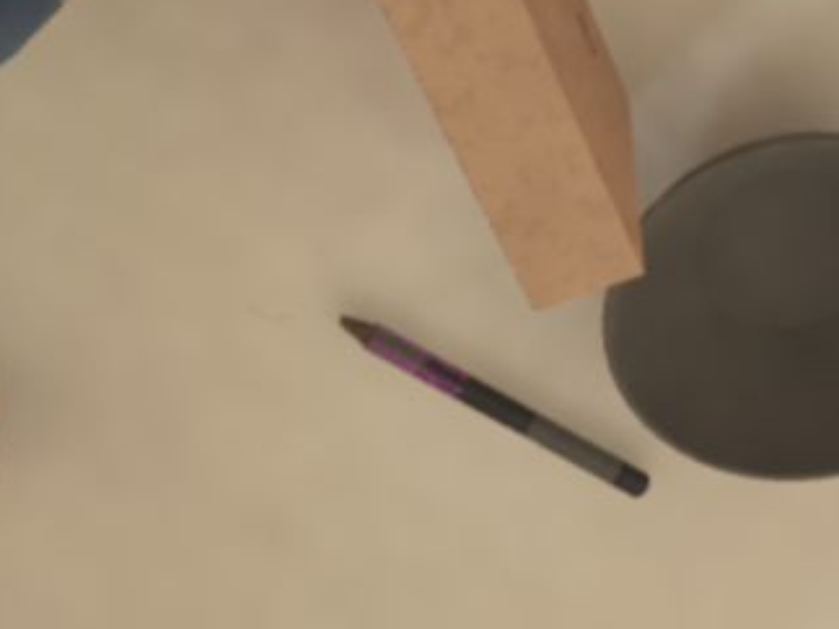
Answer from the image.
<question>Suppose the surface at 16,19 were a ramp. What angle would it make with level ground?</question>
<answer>68 degrees</answer>
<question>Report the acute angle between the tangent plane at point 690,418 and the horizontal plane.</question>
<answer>66 degrees</answer>
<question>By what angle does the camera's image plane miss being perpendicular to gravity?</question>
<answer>33 degrees</answer>
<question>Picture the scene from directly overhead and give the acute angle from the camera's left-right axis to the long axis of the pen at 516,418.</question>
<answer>31 degrees</answer>
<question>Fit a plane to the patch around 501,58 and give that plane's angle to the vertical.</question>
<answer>90 degrees</answer>
